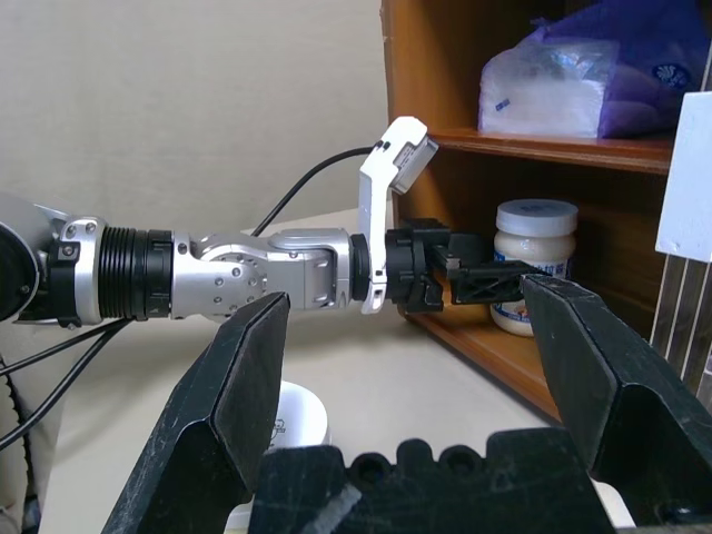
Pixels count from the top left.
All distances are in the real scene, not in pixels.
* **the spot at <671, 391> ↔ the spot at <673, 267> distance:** 6.0 in
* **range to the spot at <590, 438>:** 2.9 in
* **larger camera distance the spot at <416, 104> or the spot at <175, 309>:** the spot at <416, 104>
